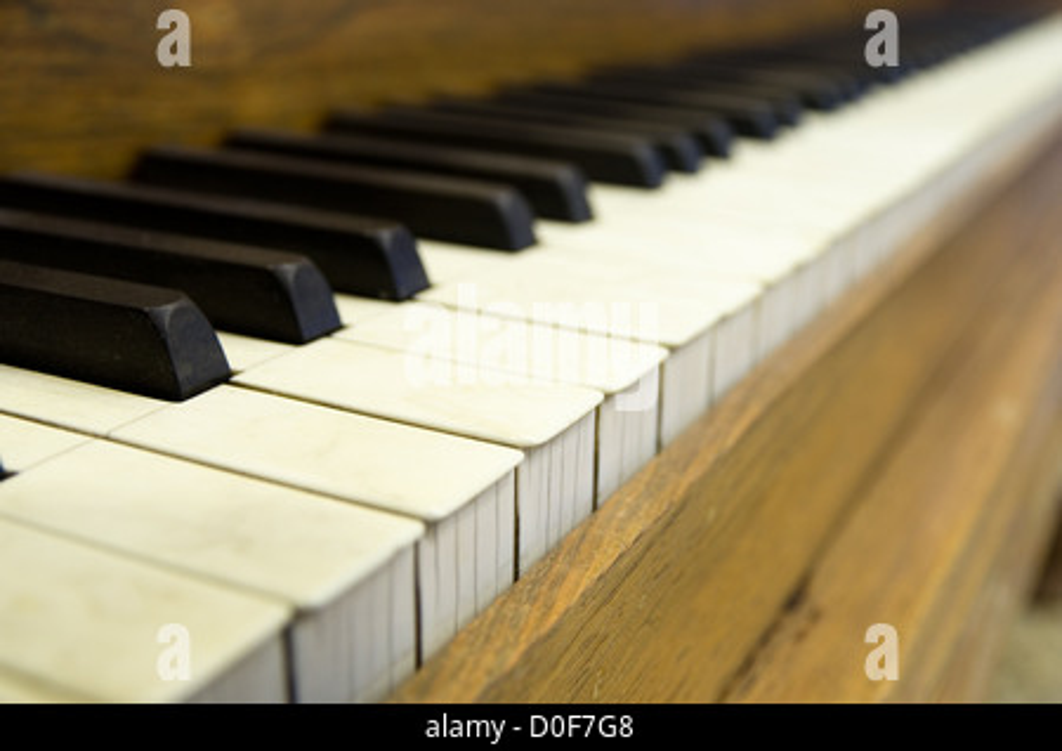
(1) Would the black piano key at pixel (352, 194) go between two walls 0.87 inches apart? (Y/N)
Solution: Y
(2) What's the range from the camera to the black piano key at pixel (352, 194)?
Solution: roughly 0.383 meters
